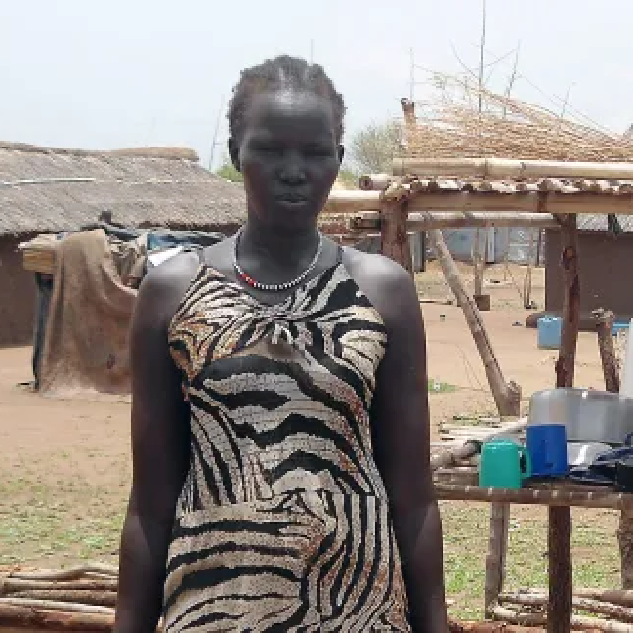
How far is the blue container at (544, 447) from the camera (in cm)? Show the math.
Edges: (546, 423), (546, 477)
True size ≈ 15.5 cm
Size in pixels = 477 − 423 = 54 px
Focal length ≈ 1360 px
Depth = focal length × true size ÷ size in pixels = 1360 × 15.5 ÷ 54 = 390.4 cm
